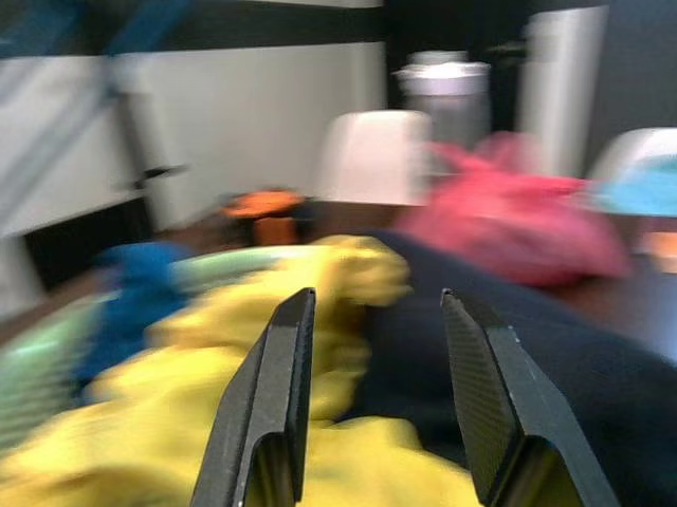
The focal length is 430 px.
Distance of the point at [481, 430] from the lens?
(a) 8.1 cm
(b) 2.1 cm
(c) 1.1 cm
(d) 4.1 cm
(a)

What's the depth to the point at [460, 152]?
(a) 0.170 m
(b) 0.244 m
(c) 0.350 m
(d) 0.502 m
(d)

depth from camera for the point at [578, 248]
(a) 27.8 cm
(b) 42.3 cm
(b)

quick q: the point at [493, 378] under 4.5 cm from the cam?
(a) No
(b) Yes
(a)

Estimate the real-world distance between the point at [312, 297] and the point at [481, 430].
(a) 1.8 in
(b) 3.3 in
(a)

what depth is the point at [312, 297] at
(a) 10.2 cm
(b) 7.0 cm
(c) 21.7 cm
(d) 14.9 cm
(a)

